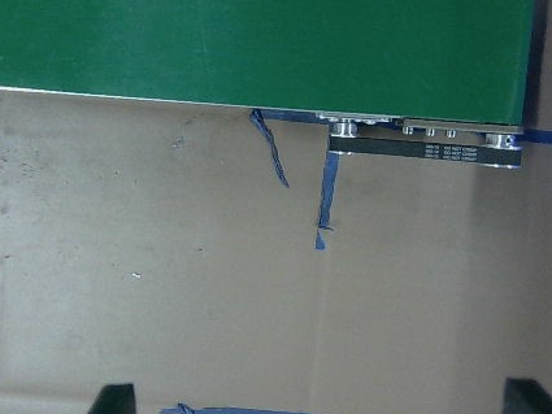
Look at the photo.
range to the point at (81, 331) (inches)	18.6
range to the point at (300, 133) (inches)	17.9
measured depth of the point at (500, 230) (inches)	18.5
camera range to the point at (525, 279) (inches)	18.7
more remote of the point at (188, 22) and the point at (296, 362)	point at (296, 362)
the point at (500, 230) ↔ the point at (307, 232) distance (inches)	5.9
